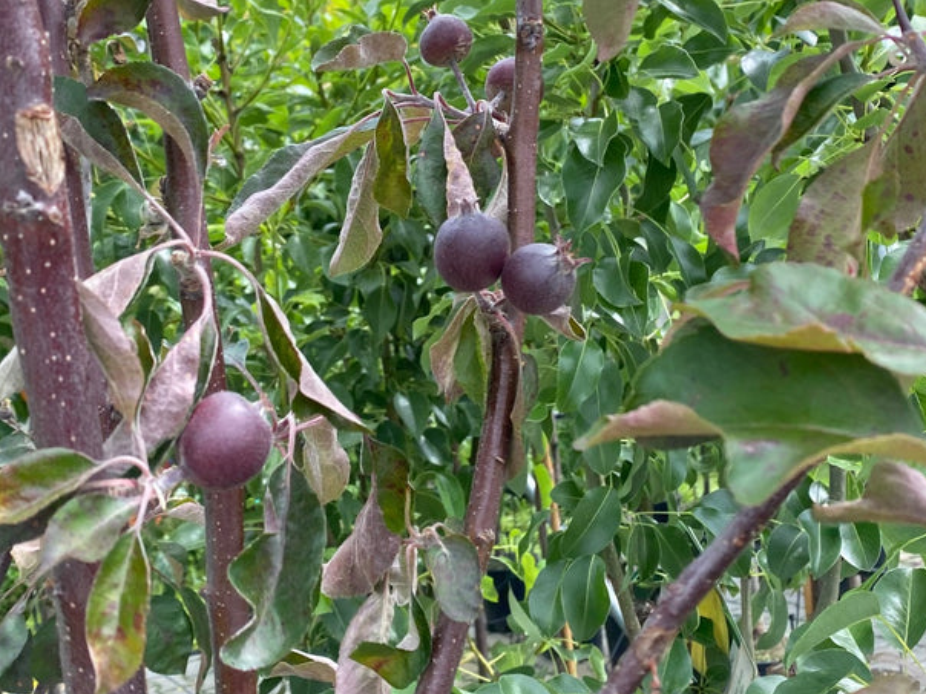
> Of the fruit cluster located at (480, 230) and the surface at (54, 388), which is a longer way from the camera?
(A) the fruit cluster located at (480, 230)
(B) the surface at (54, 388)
(A) the fruit cluster located at (480, 230)
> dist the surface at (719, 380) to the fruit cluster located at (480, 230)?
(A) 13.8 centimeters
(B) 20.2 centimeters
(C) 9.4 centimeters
(A) 13.8 centimeters
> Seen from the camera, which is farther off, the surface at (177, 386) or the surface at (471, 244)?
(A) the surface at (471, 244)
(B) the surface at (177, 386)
(A) the surface at (471, 244)
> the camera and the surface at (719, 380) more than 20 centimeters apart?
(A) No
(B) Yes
(B) Yes
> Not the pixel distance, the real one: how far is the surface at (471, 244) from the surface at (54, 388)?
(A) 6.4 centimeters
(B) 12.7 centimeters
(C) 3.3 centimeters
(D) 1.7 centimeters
(B) 12.7 centimeters
